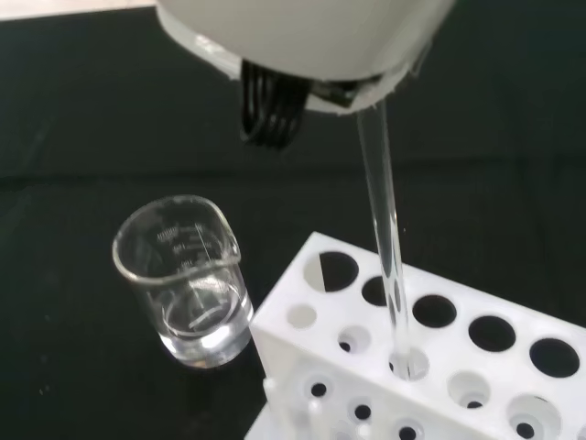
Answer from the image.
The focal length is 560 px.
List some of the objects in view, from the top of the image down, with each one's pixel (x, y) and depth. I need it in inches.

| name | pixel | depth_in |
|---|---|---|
| clear glass beaker | [180, 256] | 14.9 |
| white test tube rack | [489, 367] | 10.1 |

